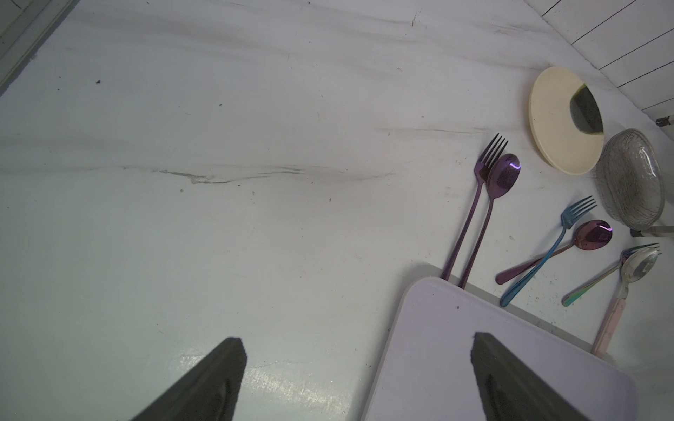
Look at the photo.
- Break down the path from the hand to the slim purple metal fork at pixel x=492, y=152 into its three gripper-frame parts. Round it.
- Head 8 inches to the right, 0 inches up and 10 inches forward.
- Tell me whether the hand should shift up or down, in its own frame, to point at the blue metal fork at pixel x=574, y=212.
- In the tool frame, pointing straight at the blue metal fork at pixel x=574, y=212 requires the gripper to move down.
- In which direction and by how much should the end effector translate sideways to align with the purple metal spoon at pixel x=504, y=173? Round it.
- 8 inches to the right, more or less.
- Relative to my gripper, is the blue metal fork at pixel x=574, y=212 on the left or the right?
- That's right.
